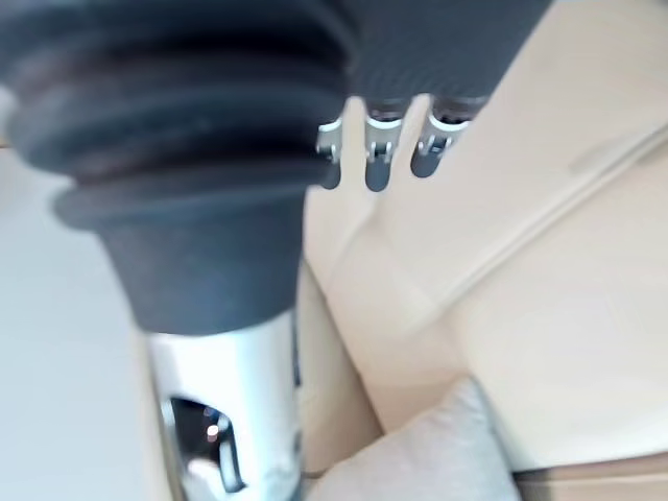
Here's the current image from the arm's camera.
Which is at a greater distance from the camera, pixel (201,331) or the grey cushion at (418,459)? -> the grey cushion at (418,459)
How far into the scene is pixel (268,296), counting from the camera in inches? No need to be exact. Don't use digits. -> three inches
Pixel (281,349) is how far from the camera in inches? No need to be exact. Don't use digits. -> three inches
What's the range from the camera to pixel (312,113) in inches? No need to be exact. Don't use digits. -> two inches
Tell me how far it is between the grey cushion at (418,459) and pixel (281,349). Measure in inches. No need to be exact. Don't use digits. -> fourteen inches
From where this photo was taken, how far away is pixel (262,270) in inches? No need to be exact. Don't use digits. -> three inches
